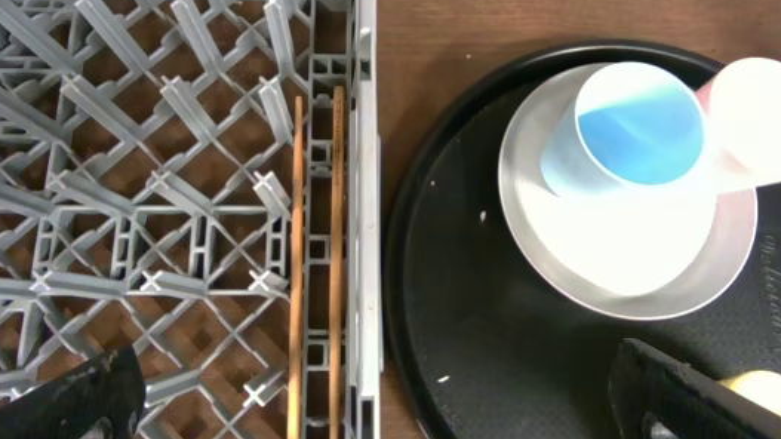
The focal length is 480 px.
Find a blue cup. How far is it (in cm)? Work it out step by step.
Location: (624, 147)
Edges: (616, 64), (627, 191)
Span in pixels = sqrt((627 - 616)^2 + (191 - 64)^2) = 127 px
True span: about 7.5 cm
Distance from the camera = focal length * true span / span in pixels = 480 * 7.5 / 127 = 28.3 cm
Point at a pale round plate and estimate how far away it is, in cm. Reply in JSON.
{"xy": [640, 255], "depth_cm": 34.4}
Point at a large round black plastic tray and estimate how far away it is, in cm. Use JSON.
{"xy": [503, 352], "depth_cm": 32.4}
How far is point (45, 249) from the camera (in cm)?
31.1
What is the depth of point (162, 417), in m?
0.303
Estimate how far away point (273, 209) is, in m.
0.300
